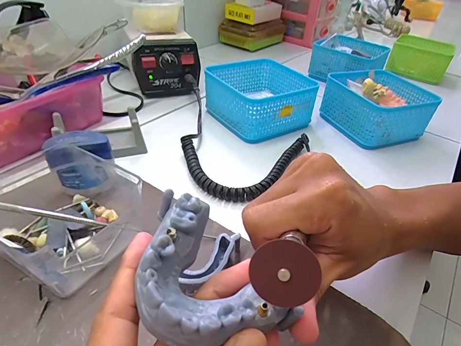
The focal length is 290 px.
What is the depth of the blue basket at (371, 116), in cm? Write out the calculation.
Opposite edges: (319, 108), (437, 107)
True span ≈ 18.7 cm
Span in pixels = √((437 − 319)² + (108 − 107)²) = 118 px
Depth = focal length × true span ÷ span in pixels = 290 × 18.7 ÷ 118 = 46.0 cm
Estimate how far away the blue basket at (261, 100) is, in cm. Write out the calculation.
Opposite edges: (205, 95), (317, 95)
True span ≈ 17.1 cm
Span in pixels = 317 − 205 = 112 px
Depth = focal length × true span ÷ span in pixels = 290 × 17.1 ÷ 112 = 44.3 cm
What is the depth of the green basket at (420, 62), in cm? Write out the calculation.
Opposite edges: (390, 50), (448, 66)
True span ≈ 14.2 cm
Span in pixels = √((448 − 390)² + (66 − 50)²) = 60 px
Depth = focal length × true span ÷ span in pixels = 290 × 14.2 ÷ 60 = 68.6 cm
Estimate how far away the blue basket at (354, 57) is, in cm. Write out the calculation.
Opposite edges: (308, 68), (390, 49)
True span ≈ 17.8 cm
Span in pixels = √((390 − 308)² + (68 − 49)²) = 84 px
Depth = focal length × true span ÷ span in pixels = 290 × 17.8 ÷ 84 = 61.5 cm
